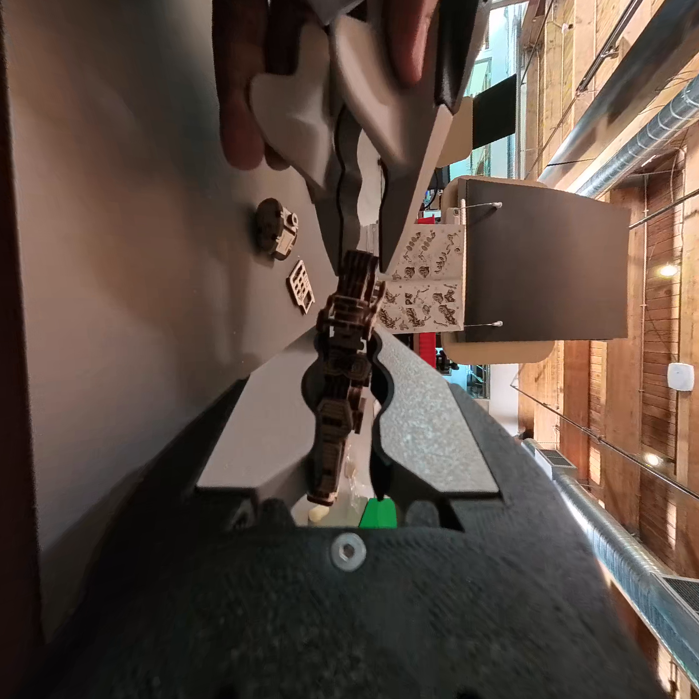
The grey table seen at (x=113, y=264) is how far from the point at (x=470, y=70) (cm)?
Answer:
It's about 14.5 cm.
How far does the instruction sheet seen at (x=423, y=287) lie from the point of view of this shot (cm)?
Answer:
Roughly 49.3 cm from the viewpoint.
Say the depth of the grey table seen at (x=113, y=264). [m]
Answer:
About 0.088 m from the camera.
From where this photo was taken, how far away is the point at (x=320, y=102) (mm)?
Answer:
About 127 mm.
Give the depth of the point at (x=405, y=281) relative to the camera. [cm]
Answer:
Roughly 48.6 cm.
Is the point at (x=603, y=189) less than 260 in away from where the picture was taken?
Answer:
yes
